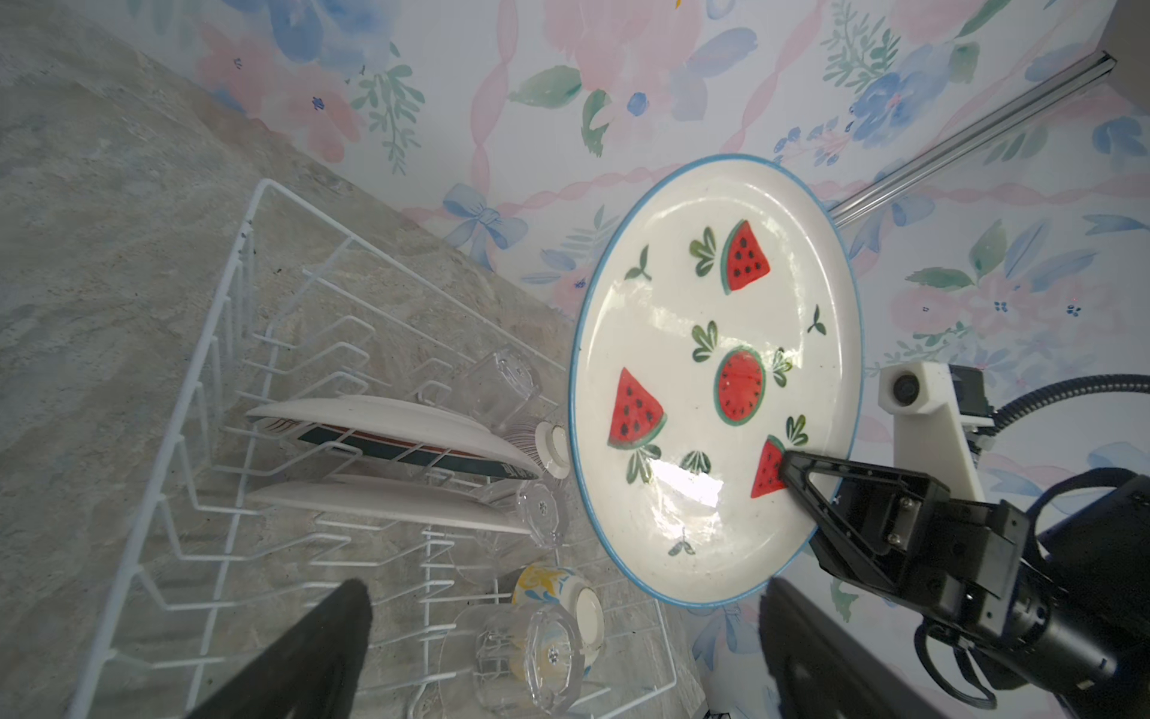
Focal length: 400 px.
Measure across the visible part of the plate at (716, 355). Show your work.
Physical size ≈ 20.6 cm
Edges: (705, 606), (726, 155)
Size in the image = √((726 − 705)² + (606 − 155)²) = 451 px
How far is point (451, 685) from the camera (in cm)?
34.4
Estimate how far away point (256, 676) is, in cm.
6.5
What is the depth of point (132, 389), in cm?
25.8
